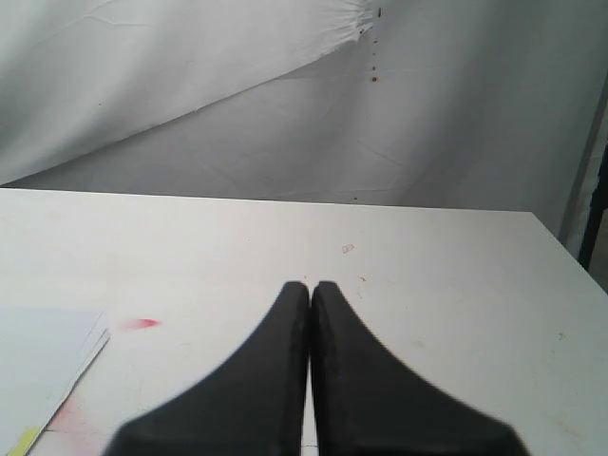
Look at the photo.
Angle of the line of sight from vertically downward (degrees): 63
